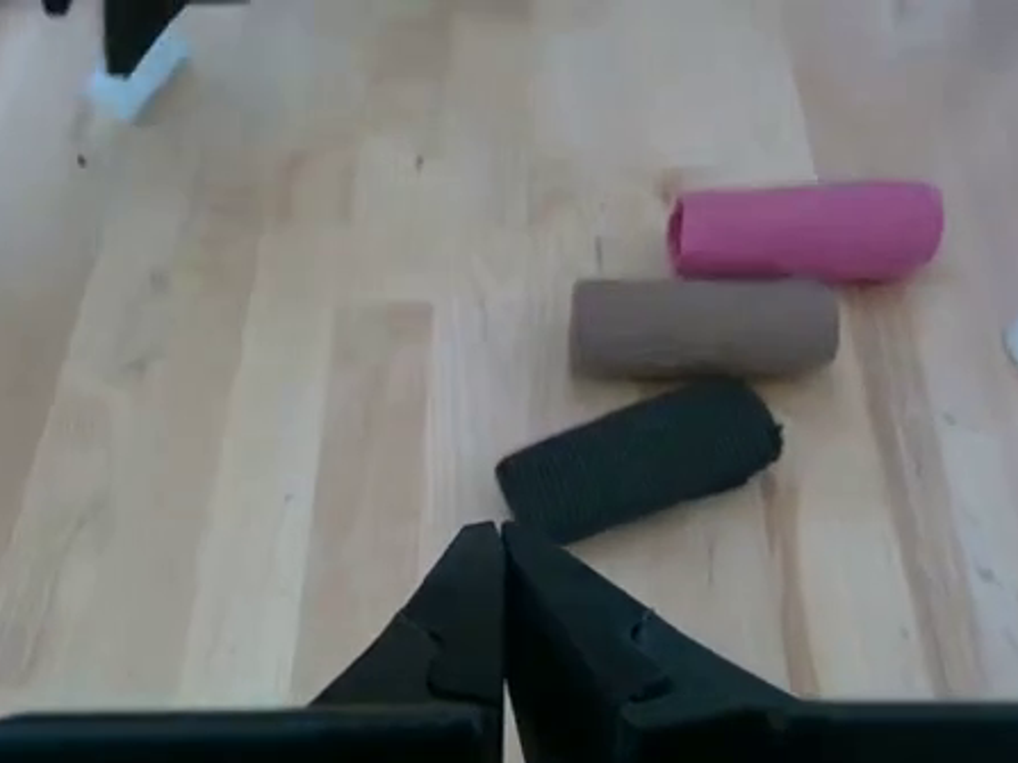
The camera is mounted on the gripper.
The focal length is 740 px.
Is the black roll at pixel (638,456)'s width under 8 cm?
yes
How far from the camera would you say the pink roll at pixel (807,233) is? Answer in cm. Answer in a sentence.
The depth of the pink roll at pixel (807,233) is 30.8 cm.
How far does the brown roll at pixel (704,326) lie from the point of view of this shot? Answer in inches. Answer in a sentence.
Looking through the camera, the brown roll at pixel (704,326) is about 11.7 in away.
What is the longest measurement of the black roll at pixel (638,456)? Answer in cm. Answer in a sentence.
Taking its longest dimension, the black roll at pixel (638,456) measures about 10.7 cm.
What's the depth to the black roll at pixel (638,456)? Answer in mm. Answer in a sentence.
The black roll at pixel (638,456) appears at a camera distance of 278 mm.
